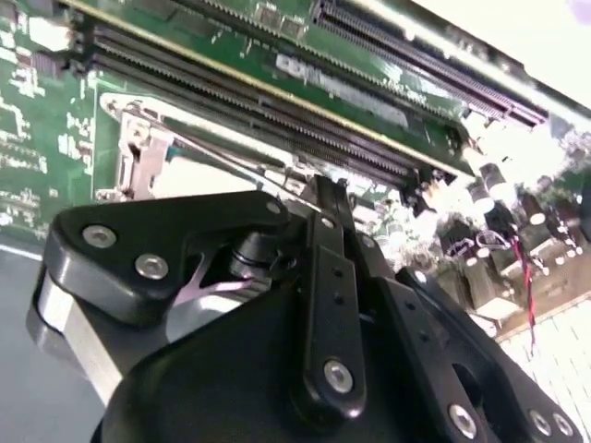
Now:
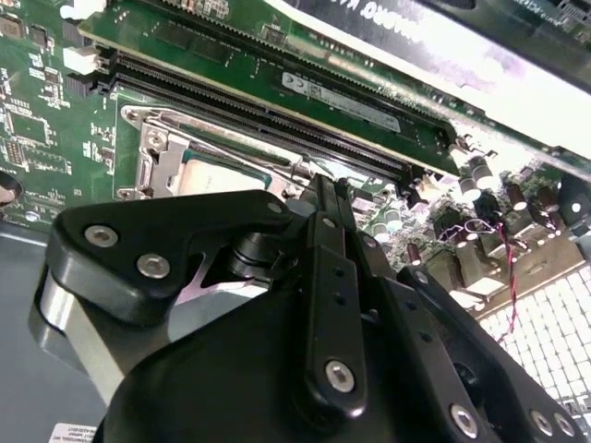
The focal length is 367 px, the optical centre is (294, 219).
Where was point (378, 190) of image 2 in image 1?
[380, 198]
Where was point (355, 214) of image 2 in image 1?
[356, 224]
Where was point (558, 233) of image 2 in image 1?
[579, 250]
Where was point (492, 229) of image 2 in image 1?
[506, 243]
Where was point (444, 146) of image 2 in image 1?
[456, 146]
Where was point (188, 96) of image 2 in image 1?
[174, 84]
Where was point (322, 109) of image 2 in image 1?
[321, 95]
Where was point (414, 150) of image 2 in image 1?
[423, 146]
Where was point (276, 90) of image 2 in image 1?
[269, 72]
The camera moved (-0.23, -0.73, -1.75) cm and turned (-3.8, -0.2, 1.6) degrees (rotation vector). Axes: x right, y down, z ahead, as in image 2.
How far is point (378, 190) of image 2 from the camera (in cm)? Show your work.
Match in image 1: (380, 198)
Lens distortion: small
With the camera's turn undone = (380, 198) rotated by (3.8, 0.2, -1.6) degrees = (381, 171)
Parallax in y = 171 − 190 = -19 px
Pixels from centre = 171 − 219 = -48 px
Depth = (focal length × move down − pixels from centre × move ahead) ÷ parallax = (367 × (-0.73) − (-48) × (-1.75)) ÷ (-19) = (-267.91 − 84) ÷ (-19) = -351.91 ÷ (-19) = 18.5 cm
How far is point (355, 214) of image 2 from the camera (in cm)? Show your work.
Match in image 1: (356, 224)
Lens distortion: small
With the camera's turn undone = (356, 224) rotated by (3.8, 0.2, -1.6) degrees = (357, 198)
Parallax in y = 198 − 214 = -16 px
Pixels from centre = 198 − 219 = -21 px
Depth = (focal length × move down − pixels from centre × move ahead) ÷ parallax = (367 × (-0.73) − (-21) × (-1.75)) ÷ (-16) = (-267.91 − 36.75) ÷ (-16) = -304.66 ÷ (-16) = 19.0 cm
